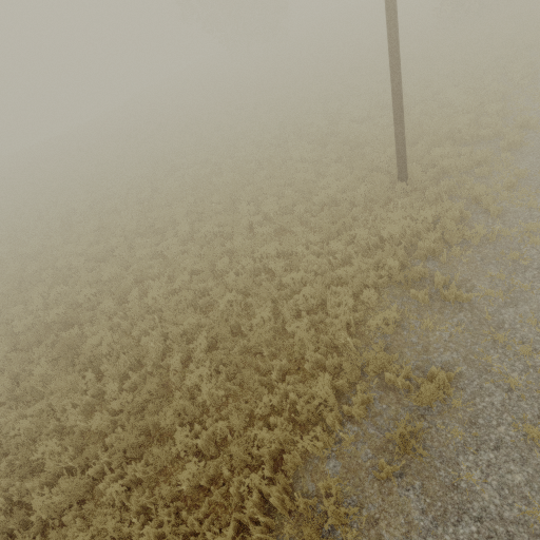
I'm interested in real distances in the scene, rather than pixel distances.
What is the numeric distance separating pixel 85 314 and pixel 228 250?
4.76 m

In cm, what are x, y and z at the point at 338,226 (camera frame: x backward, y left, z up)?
(-946, -189, 122)

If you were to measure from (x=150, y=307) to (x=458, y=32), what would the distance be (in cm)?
2617

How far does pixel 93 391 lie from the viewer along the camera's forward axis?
7.89 m

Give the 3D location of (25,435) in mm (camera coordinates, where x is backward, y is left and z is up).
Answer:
(-7430, 5449, -3679)

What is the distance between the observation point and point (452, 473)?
4826 mm

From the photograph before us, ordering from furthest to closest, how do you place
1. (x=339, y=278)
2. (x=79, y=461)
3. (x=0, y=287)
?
(x=0, y=287) > (x=339, y=278) > (x=79, y=461)

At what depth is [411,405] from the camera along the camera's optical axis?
5.70m

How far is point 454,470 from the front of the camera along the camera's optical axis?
4866 mm

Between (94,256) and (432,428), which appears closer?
(432,428)

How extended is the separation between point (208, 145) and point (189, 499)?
58.2ft

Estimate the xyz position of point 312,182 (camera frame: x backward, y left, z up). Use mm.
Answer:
(-12492, -1566, 3215)

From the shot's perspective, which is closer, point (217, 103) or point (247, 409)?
point (247, 409)

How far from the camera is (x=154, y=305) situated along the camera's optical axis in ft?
30.9

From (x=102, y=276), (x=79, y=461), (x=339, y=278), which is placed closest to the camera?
(x=79, y=461)

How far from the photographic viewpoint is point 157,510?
576 cm

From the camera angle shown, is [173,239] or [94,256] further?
[94,256]

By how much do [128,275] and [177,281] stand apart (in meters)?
2.34

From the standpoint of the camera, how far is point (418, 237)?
29.1ft

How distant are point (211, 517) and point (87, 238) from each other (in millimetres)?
12215

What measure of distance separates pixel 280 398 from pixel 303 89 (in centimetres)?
2108

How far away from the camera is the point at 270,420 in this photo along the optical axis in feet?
19.7

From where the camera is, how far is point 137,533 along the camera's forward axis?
5.37 meters
